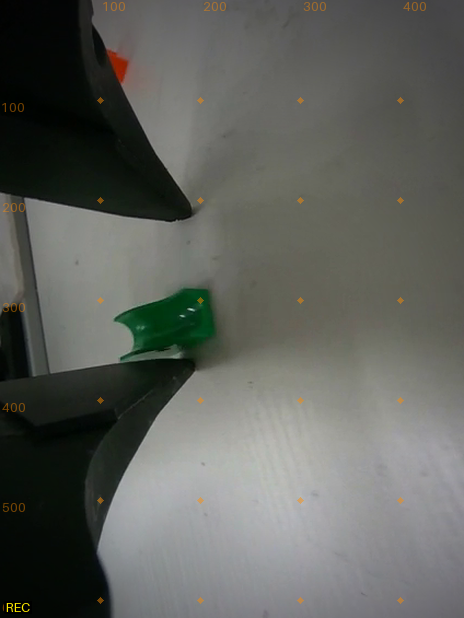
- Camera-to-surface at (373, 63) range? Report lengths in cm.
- 9.1 cm
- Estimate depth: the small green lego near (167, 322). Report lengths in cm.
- 14.1 cm
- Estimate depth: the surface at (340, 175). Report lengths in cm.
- 9.9 cm
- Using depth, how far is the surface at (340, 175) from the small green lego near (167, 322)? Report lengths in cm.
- 7.2 cm
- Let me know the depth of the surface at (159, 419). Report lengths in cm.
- 16.7 cm
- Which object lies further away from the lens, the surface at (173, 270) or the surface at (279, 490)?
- The surface at (173, 270)
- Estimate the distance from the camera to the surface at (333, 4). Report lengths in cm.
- 9.9 cm
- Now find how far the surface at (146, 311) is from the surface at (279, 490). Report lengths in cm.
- 7.0 cm
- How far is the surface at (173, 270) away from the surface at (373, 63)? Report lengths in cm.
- 9.2 cm
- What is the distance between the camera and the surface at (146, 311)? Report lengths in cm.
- 14.6 cm
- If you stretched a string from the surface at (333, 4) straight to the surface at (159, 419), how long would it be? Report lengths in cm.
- 14.2 cm
